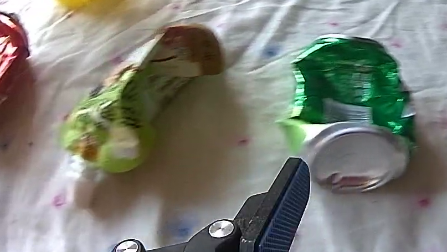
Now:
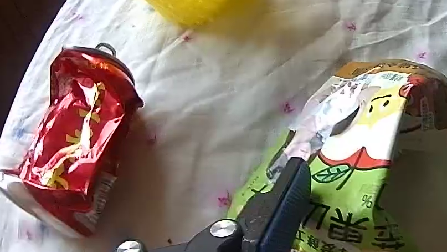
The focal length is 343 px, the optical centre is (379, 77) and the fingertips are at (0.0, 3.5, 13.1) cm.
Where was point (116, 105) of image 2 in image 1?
[13, 51]
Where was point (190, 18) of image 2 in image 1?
[73, 1]
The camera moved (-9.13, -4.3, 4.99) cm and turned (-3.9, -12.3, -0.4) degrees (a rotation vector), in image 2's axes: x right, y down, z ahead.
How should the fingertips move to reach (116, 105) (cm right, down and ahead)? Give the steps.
In image 1: (13, 51)
Lens distortion: too large to triangulate
Depth by eye ~ 12.3 cm
Right of the camera ~ -12.2 cm
Down from the camera ~ 1.3 cm
Offset = (right, down, depth) - fingertips = (-12.2, 1.3, 12.3) - (0.0, 3.5, 13.1) = (-12.2, -2.2, -0.8) cm
Between the fingers? no
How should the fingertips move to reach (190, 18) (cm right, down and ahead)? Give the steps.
In image 1: (73, 1)
Lens distortion: too large to triangulate
Depth by eye ~ 18.8 cm
Right of the camera ~ -11.8 cm
Down from the camera ~ -3.6 cm
Offset = (right, down, depth) - fingertips = (-11.8, -3.6, 18.8) - (0.0, 3.5, 13.1) = (-11.8, -7.1, 5.7) cm
Between the fingers? no
